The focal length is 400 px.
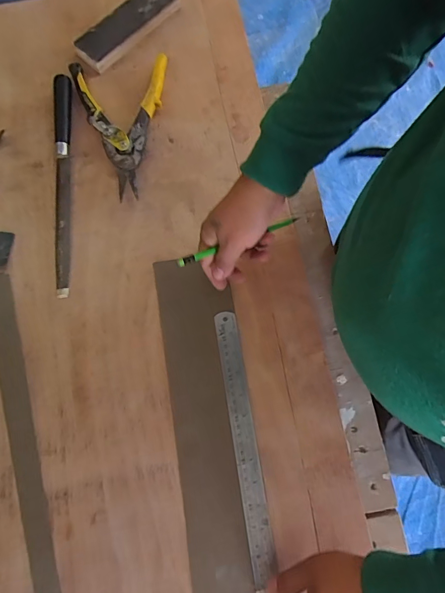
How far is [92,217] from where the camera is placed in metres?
0.553

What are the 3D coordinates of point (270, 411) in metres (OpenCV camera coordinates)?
(0.059, 0.143, 0.492)

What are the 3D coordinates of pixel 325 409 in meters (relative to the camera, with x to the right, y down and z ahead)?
(0.128, 0.140, 0.489)

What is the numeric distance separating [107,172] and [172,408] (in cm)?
34.7

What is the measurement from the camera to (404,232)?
25.7 centimetres

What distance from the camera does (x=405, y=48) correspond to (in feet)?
1.128

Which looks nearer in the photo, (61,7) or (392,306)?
(392,306)

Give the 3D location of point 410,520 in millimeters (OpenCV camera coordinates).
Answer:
(531, 632, 1120)

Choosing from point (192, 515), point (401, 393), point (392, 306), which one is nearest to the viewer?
point (392, 306)

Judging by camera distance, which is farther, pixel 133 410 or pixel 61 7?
pixel 61 7

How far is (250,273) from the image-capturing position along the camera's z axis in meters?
0.524

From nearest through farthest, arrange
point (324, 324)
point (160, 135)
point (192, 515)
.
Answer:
point (192, 515)
point (324, 324)
point (160, 135)

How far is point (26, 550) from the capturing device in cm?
45.9

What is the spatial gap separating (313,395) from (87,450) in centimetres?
28.4

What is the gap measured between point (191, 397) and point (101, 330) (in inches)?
5.74

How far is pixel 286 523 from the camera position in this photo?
46.1 centimetres

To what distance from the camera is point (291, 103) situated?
1.262 ft

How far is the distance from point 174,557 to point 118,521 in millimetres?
77

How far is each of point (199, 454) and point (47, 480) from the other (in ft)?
0.606

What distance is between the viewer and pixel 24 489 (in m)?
0.473

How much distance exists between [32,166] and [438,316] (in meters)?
0.564

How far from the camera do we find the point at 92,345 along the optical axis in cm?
51.3
